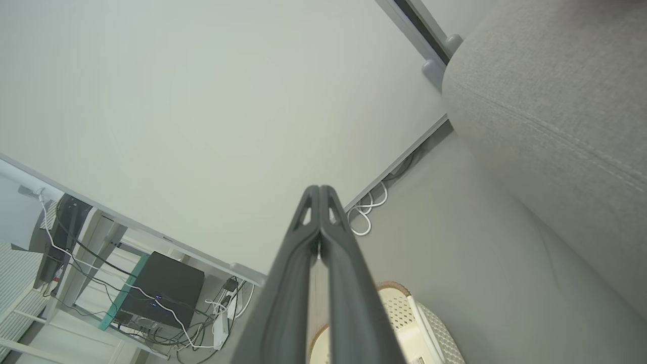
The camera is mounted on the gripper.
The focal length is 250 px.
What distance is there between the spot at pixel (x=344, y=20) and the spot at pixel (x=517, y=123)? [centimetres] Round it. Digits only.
48
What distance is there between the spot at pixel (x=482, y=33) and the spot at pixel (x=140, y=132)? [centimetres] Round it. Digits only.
79
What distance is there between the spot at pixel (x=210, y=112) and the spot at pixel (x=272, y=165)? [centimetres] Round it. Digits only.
22
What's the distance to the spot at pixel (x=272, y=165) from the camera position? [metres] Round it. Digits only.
0.75
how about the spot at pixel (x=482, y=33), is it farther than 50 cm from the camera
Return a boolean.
false
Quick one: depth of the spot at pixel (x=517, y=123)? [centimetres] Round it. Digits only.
24
